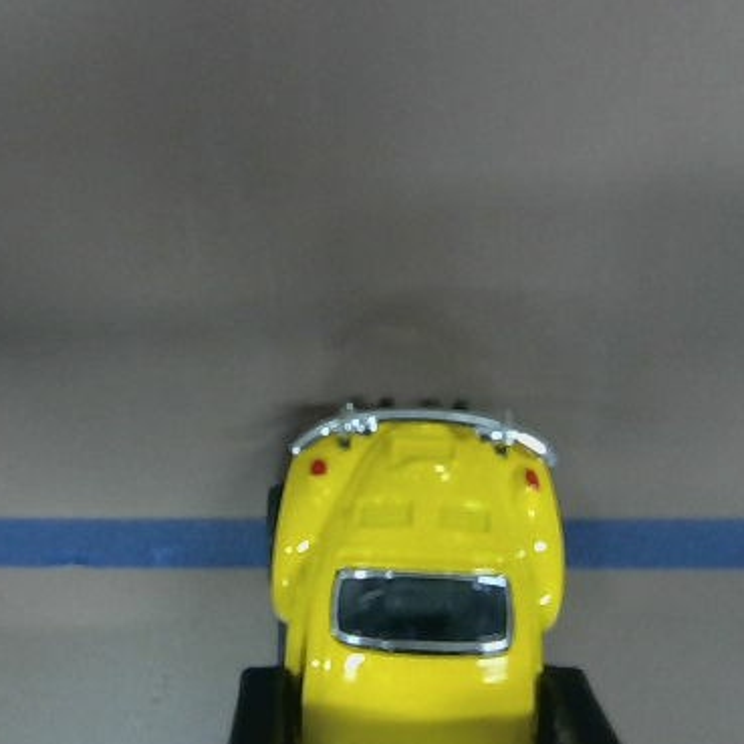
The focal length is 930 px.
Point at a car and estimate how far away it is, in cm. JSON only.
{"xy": [418, 539], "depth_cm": 13.9}
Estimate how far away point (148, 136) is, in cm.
14.5
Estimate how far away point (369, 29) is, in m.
0.138
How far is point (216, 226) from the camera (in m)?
0.150
